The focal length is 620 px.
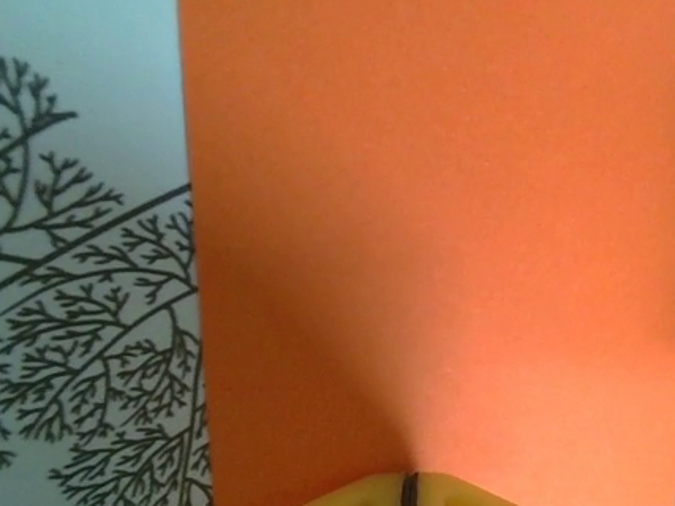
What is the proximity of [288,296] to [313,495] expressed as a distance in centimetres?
3.2

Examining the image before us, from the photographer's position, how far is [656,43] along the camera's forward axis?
9.7 centimetres

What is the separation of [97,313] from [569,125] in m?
0.072

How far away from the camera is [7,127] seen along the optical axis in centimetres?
6.2

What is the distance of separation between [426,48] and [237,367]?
1.87 inches

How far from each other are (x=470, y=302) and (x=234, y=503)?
4.5cm

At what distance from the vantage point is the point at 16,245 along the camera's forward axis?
0.065m

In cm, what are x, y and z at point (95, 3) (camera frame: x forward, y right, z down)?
(6.3, -2.3, -2.4)

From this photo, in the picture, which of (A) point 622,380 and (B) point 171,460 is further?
(A) point 622,380

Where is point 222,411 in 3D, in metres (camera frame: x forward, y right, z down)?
(0.080, -0.015, 0.020)

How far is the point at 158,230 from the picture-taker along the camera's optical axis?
0.071 m

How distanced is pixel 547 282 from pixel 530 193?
0.016 m

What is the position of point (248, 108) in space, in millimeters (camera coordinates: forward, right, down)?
(72, -10, -16)

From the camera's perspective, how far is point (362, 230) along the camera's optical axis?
0.082 m

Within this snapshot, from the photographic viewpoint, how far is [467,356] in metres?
0.096

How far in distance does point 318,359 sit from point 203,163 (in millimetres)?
30

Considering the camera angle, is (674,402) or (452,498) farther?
(674,402)

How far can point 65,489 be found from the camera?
0.242 feet

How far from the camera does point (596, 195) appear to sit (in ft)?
0.326

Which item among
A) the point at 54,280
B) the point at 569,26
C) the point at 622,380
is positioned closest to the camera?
the point at 54,280

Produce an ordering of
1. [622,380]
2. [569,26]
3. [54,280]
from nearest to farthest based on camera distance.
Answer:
[54,280], [569,26], [622,380]

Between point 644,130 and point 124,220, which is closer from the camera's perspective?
point 124,220

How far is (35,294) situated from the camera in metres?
0.067
